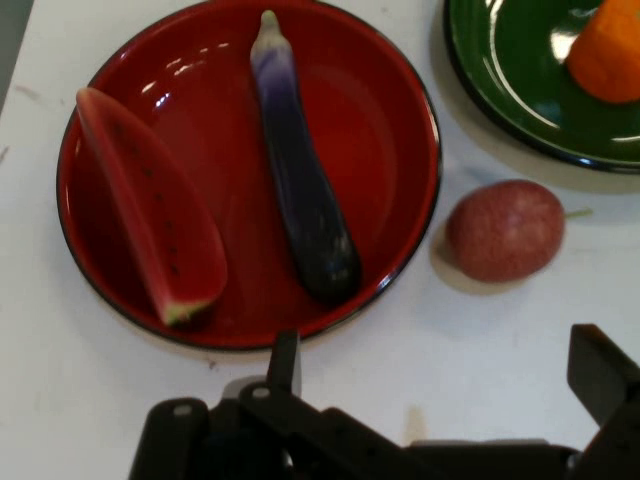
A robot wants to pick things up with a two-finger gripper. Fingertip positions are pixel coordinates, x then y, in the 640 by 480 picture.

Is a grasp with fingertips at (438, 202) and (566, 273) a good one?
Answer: Yes

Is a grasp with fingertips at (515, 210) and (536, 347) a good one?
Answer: No

